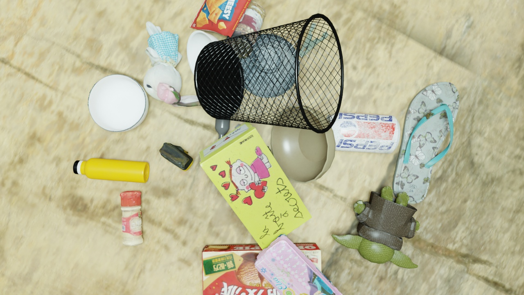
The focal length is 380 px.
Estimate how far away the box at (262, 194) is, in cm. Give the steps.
Endpoints: (223, 136), (288, 234)
Physical size ~ 22.5 cm
Size in pixels = sqrt((288 - 223)**2 + (234 - 136)**2) = 118 px
Distance = focal length * physical size / size in pixels = 380 * 22.5 / 118 = 72.5 cm
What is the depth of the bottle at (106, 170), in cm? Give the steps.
Endpoints: (73, 166), (149, 172)
Physical size ~ 15.5 cm
Size in pixels = sqrt((149 - 73)**2 + (172 - 166)**2) = 76 px
Distance = focal length * physical size / size in pixels = 380 * 15.5 / 76 = 77.5 cm
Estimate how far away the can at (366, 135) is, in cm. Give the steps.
Endpoints: (331, 129), (399, 133)
Physical size ~ 13.8 cm
Size in pixels = sqrt((399 - 331)**2 + (133 - 129)**2) = 68 px
Distance = focal length * physical size / size in pixels = 380 * 13.8 / 68 = 77.1 cm
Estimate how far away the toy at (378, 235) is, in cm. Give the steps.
Endpoints: (332, 234), (414, 234)
Physical size ~ 16.4 cm
Size in pixels = 414 - 332 = 82 px
Distance = focal length * physical size / size in pixels = 380 * 16.4 / 82 = 76.0 cm
